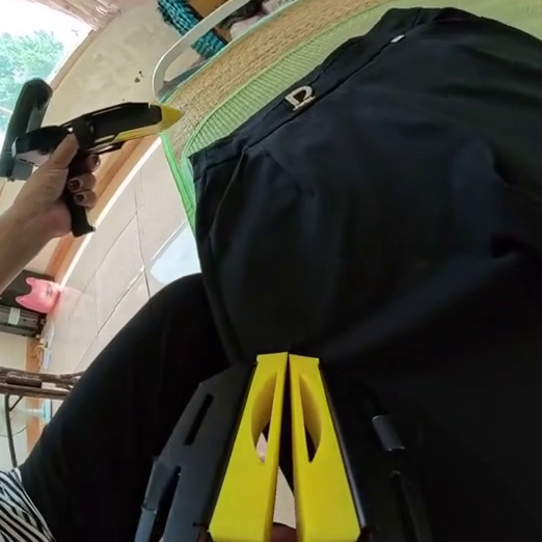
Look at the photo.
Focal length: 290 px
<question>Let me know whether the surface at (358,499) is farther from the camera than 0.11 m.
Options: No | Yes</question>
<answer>No</answer>
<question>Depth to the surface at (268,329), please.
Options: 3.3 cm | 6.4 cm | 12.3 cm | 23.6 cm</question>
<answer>23.6 cm</answer>
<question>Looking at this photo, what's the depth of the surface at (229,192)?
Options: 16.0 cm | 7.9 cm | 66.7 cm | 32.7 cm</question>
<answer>32.7 cm</answer>
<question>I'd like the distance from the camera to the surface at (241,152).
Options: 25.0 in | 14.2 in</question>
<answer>14.2 in</answer>
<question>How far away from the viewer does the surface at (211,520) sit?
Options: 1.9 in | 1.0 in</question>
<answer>1.9 in</answer>
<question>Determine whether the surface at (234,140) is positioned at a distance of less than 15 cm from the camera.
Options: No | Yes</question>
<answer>No</answer>
